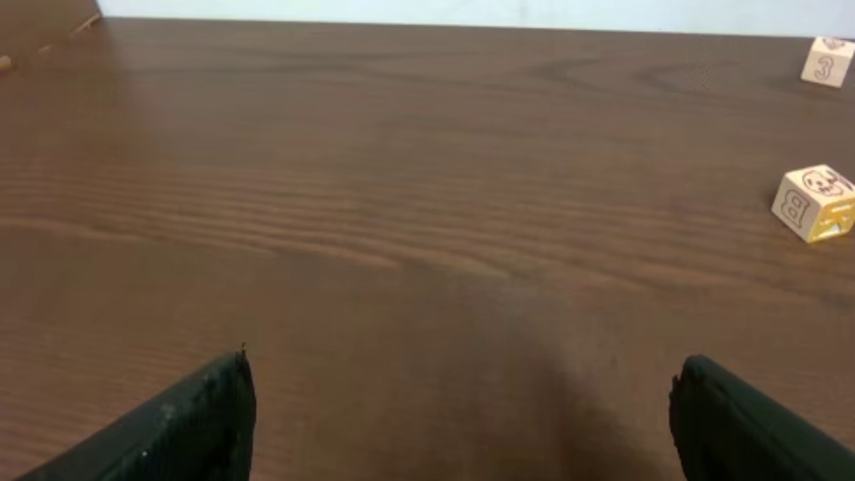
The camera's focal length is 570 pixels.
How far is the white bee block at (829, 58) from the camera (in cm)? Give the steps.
Actual span ≈ 3.7 cm
Edge pixels: (821, 84), (836, 39)
Apparent span = √((836 − 821)² + (84 − 39)²) = 47 px
Distance from the camera = focal length × actual span / apparent span = 570 × 3.7 / 47 = 44.9 cm
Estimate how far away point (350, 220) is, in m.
0.35
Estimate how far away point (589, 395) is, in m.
0.25
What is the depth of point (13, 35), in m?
0.55
